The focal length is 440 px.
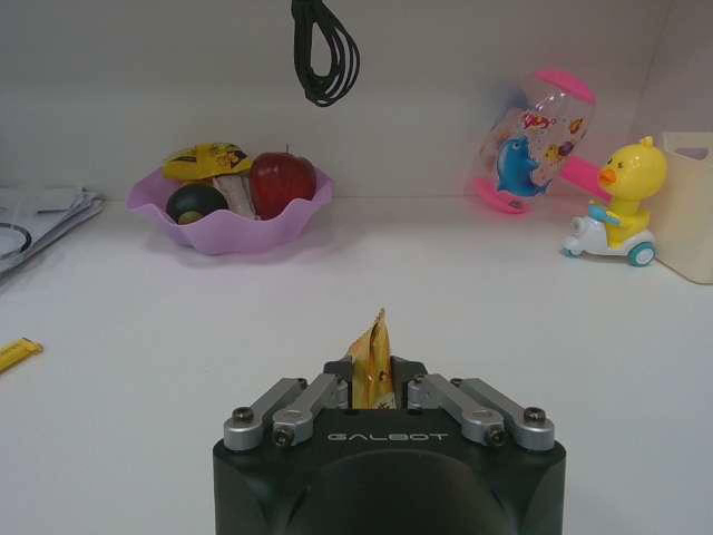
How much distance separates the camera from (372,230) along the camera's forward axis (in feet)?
1.69

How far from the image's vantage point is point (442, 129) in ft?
1.91

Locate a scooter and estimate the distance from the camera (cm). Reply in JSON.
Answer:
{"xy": [615, 202], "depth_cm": 43.7}

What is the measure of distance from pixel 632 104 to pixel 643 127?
36 millimetres

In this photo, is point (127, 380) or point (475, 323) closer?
point (127, 380)

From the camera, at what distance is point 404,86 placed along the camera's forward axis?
552 mm

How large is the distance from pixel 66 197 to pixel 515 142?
21.58 inches

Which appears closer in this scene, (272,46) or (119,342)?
(119,342)

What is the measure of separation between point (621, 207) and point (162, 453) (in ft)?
1.48

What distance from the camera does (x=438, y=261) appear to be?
0.45 m

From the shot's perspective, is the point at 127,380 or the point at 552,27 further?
the point at 552,27

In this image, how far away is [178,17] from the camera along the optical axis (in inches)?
19.45

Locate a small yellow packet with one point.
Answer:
(370, 359)

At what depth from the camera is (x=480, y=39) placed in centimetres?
53.4

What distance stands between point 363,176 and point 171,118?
0.846 ft

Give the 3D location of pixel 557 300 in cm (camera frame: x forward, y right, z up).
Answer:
(38.3, 18.2, -2.6)

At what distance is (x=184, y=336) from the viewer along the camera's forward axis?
32.8 cm

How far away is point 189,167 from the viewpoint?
1.554ft

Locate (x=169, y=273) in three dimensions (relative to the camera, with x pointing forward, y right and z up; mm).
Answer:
(411, -171, -2)

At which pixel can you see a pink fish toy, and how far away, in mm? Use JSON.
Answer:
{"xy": [535, 142], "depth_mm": 509}
